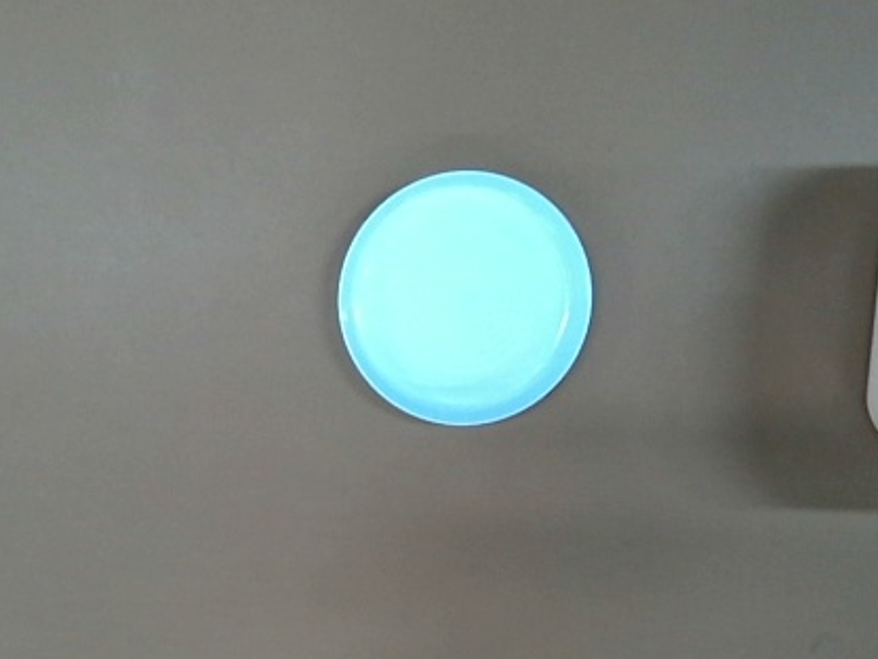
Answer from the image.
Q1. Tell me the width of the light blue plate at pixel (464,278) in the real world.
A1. Best guess: 18.6 centimetres.

